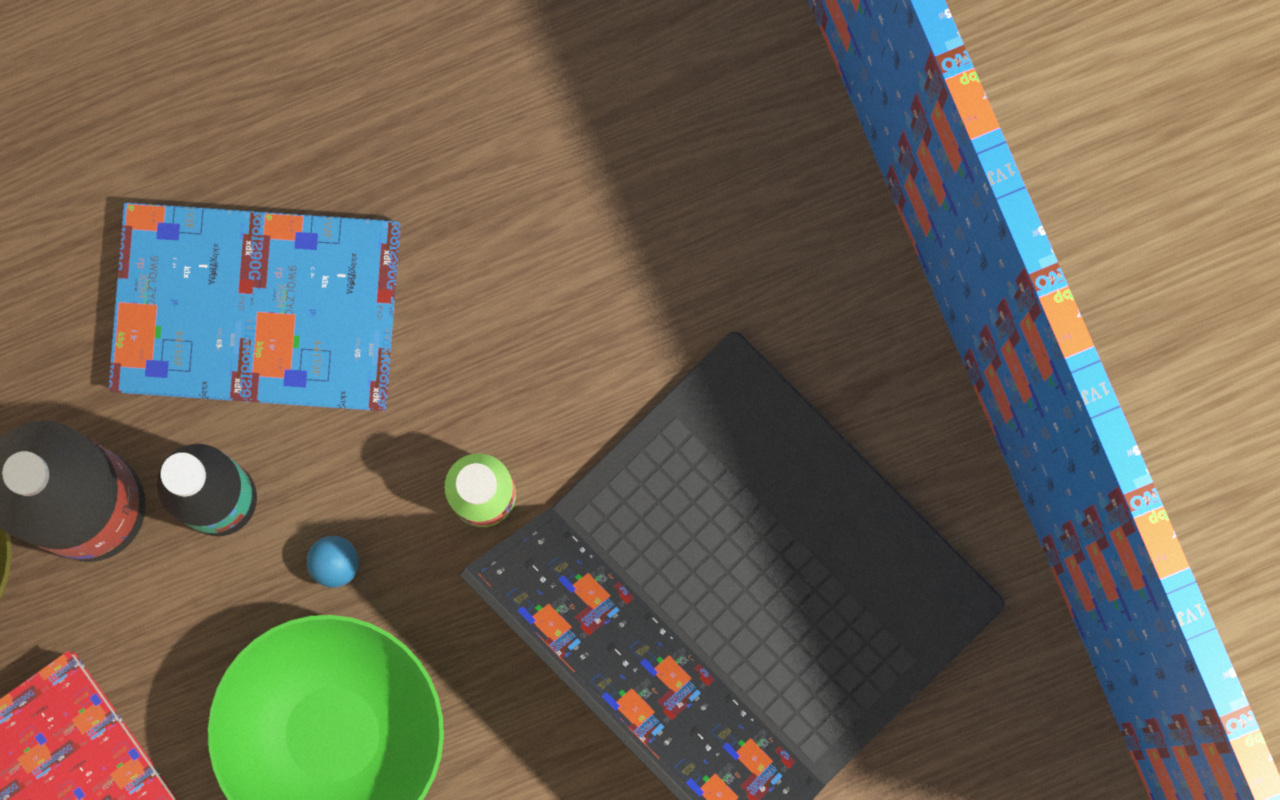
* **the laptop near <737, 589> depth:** 305 centimetres
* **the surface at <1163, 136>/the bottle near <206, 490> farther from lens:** The surface at <1163, 136>
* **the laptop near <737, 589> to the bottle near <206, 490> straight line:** 43 centimetres
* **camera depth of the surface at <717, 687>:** 303 centimetres
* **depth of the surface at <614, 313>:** 308 centimetres
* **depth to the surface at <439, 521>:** 307 centimetres
